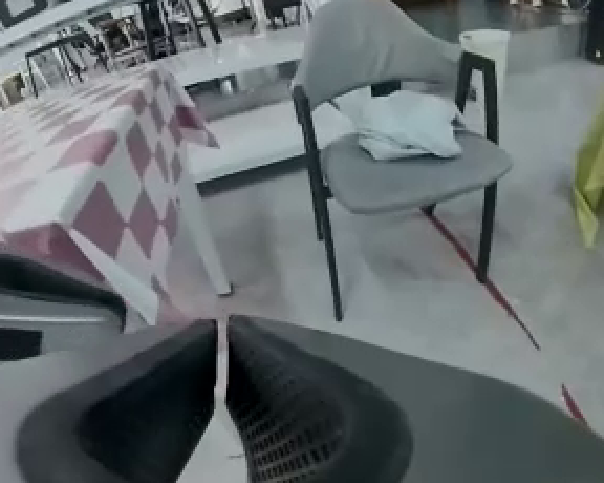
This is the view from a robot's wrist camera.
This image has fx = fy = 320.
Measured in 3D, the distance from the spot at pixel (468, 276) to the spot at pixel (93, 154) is 1.080m.
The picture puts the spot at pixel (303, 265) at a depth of 1.138m.
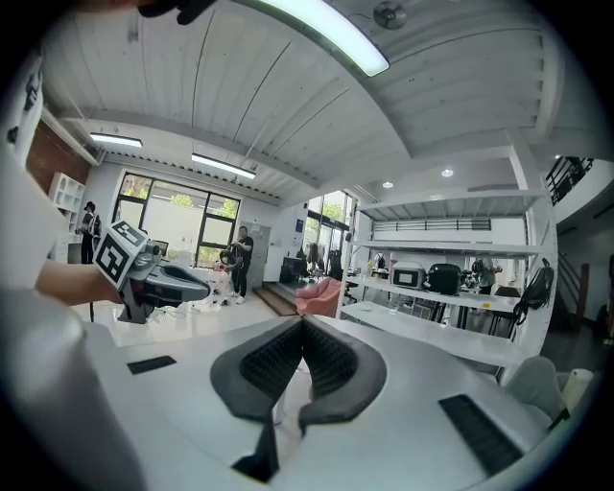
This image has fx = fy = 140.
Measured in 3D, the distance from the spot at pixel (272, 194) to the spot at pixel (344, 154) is 2.732m.
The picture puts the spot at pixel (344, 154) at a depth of 2.104m.
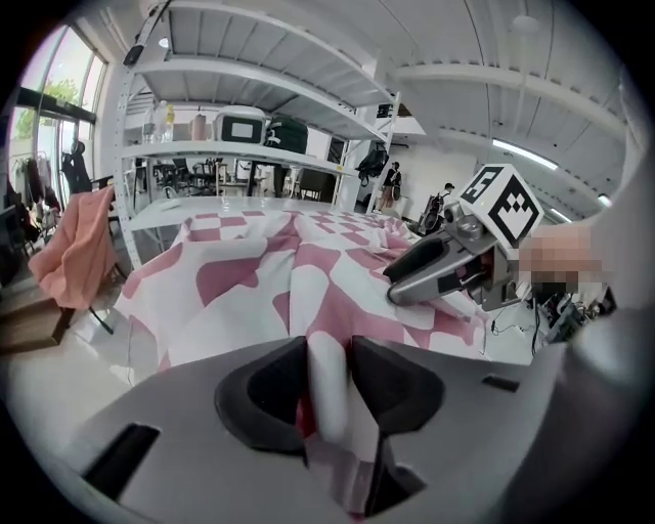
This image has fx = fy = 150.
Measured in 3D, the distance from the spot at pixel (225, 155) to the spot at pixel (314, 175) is 1.771m.
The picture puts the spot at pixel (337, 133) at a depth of 1.415m.
